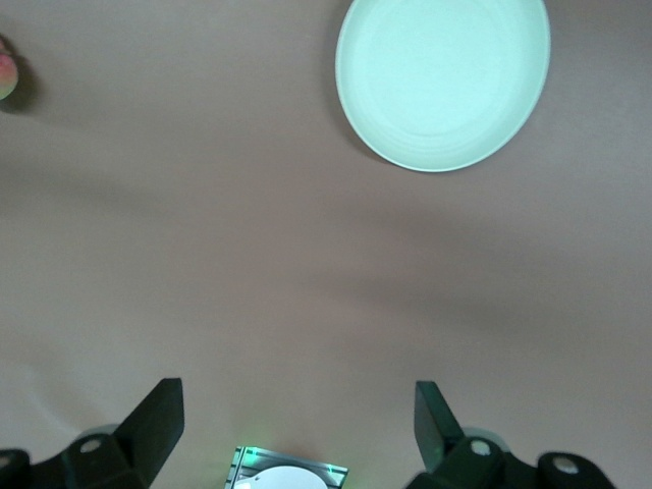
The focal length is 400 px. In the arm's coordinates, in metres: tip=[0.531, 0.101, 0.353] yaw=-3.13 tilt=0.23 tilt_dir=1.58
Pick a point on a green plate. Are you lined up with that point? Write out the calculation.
Green plate: at (443, 76)
Where the gripper would land: (316, 198)
Offset right in the picture ~ 0.146 m
Offset up in the picture ~ 0.139 m
Picture right, in the arm's axes = (cos(yaw), sin(yaw)) = (cos(-3.13), sin(-3.13)) = (-1.000, -0.012)
Picture up, in the arm's axes = (-sin(yaw), cos(yaw)) = (0.012, -1.000)
Move = offset right * picture right + offset up * picture up = 0.146 * (-1.000, -0.012) + 0.139 * (0.012, -1.000) = (-0.144, -0.141) m
New position = tip + move = (0.531, 0.101) + (-0.144, -0.141) = (0.387, -0.040) m
Length of the move = sqrt((-0.144)**2 + (-0.141)**2) = 0.202 m
Lined up (within 0.02 m)? 0.202 >= 0.02, so no
